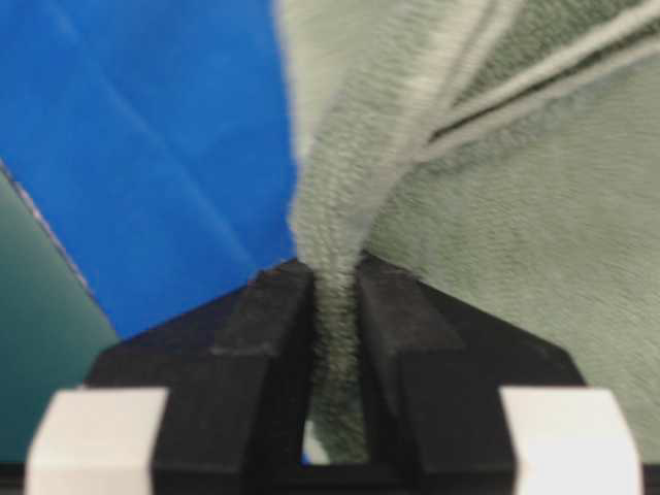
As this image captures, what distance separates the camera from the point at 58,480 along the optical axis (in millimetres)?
85

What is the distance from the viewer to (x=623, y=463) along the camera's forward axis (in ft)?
0.289

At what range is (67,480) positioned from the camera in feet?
0.289

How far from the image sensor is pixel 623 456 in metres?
0.089

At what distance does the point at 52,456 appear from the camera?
8.8 centimetres
